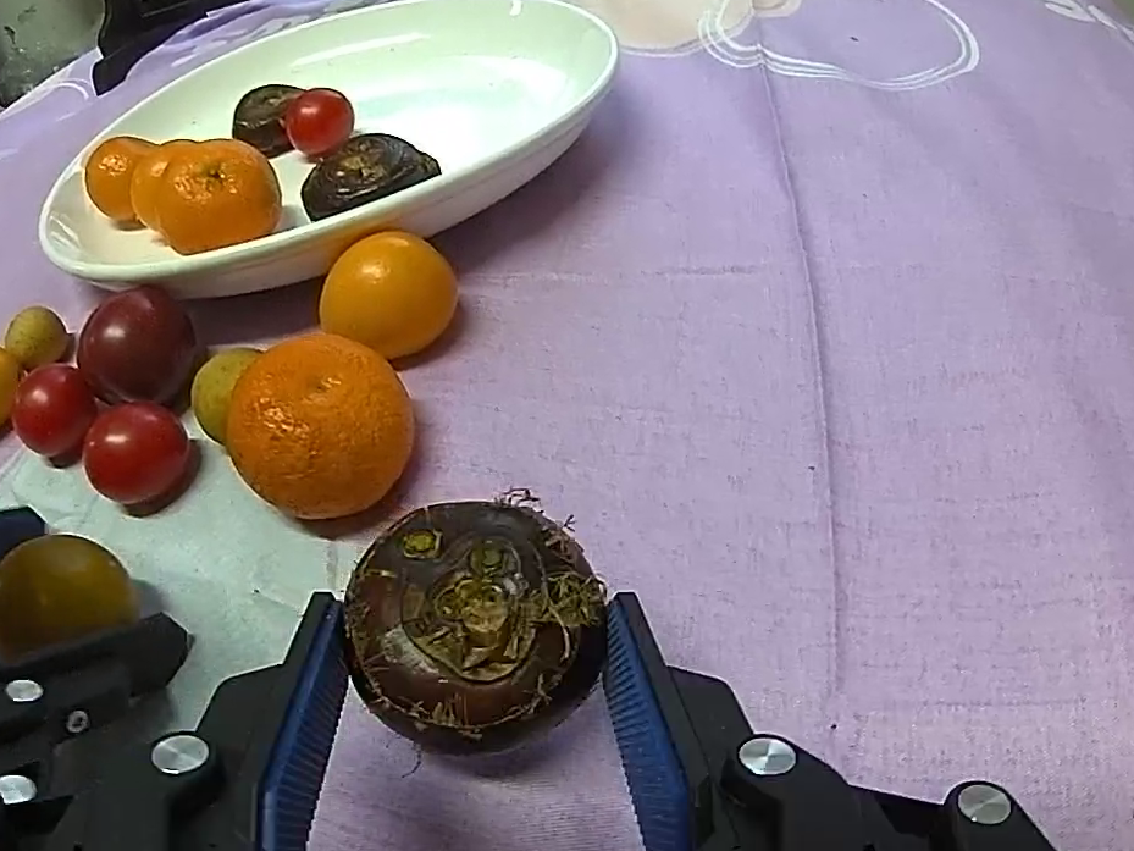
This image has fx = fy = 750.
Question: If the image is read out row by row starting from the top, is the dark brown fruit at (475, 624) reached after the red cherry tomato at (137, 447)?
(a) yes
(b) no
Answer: (a)

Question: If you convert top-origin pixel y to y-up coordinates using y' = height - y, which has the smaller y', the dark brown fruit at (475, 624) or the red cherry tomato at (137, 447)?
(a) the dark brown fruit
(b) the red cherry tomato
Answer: (a)

